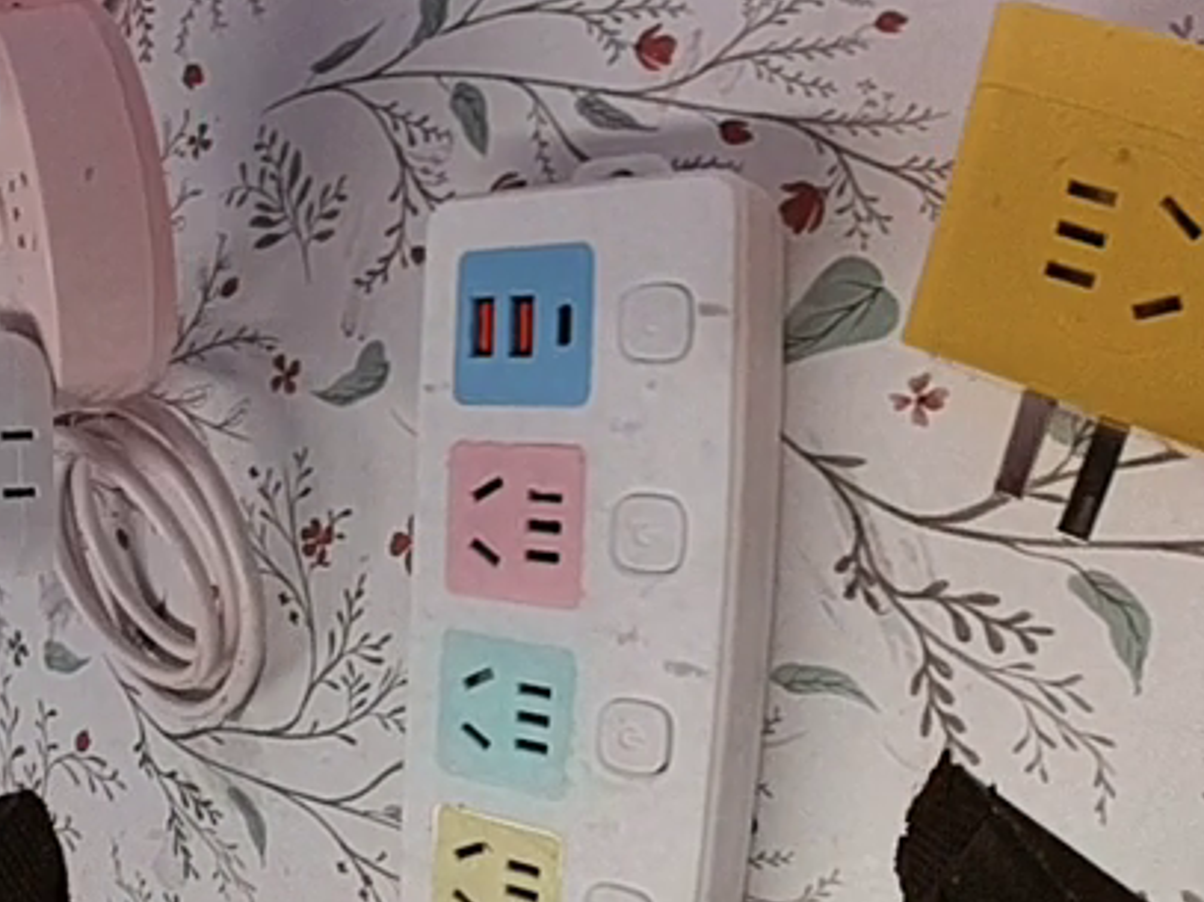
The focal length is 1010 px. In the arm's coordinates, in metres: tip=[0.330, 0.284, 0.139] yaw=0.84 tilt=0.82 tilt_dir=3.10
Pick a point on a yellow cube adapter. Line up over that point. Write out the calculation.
Yellow cube adapter: at (1119, 232)
Going straight down, the gripper lands at: (827, 660)
Offset right in the image ≈ 0.066 m
Offset up in the image ≈ 0.070 m
Image right, in the arm's axes = (cos(yaw), sin(yaw)) = (cos(0.84), sin(0.84)) = (0.667, 0.745)
Image up, in the arm's axes = (-sin(yaw), cos(yaw)) = (-0.745, 0.667)
Move = offset right * image right + offset up * image up = 0.066 * (0.667, 0.745) + 0.070 * (-0.745, 0.667) = (-0.008, 0.096) m
New position = tip + move = (0.330, 0.284) + (-0.008, 0.096) = (0.322, 0.380) m
Distance to move = sqrt((-0.008)^2 + 0.096^2) = 0.096 m
Lined up before moving (within 0.02 m)? 0.096 >= 0.02, so no
